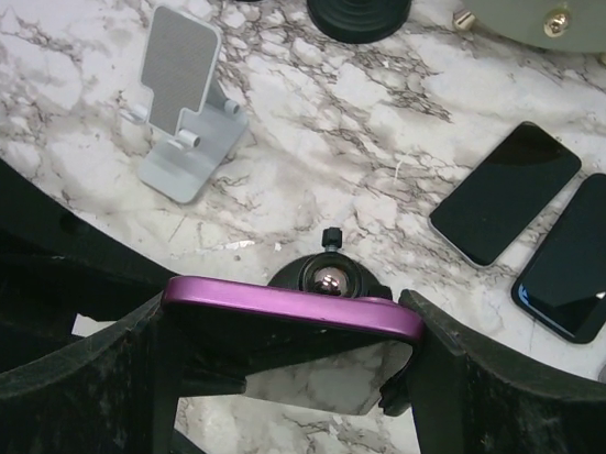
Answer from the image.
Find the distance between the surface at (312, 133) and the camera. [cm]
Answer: Around 42.9 centimetres
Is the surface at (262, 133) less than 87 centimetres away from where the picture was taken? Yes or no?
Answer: Yes
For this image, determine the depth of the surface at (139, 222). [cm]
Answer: Around 41.0 centimetres
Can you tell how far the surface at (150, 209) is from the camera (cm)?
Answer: Around 41.4 centimetres
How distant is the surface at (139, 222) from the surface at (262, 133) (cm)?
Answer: Around 14.7 centimetres
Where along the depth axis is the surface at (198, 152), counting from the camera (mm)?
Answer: Around 420 millimetres
